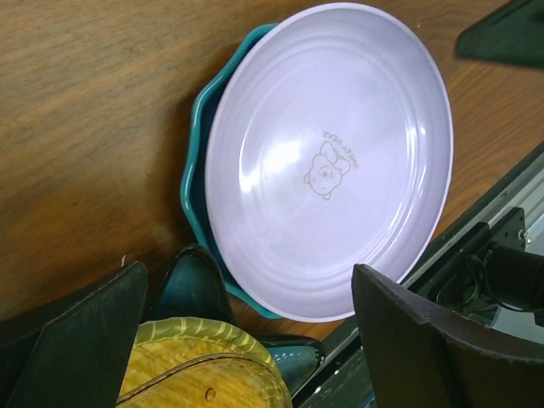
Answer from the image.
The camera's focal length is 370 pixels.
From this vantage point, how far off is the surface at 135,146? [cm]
about 19.5 cm

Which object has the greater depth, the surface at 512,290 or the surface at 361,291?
the surface at 512,290

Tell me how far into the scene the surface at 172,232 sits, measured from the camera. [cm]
about 21.4 cm

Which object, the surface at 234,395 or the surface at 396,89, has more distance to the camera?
the surface at 396,89

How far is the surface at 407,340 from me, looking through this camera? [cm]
about 9.0 cm

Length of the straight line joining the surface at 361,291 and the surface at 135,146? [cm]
about 13.8 cm

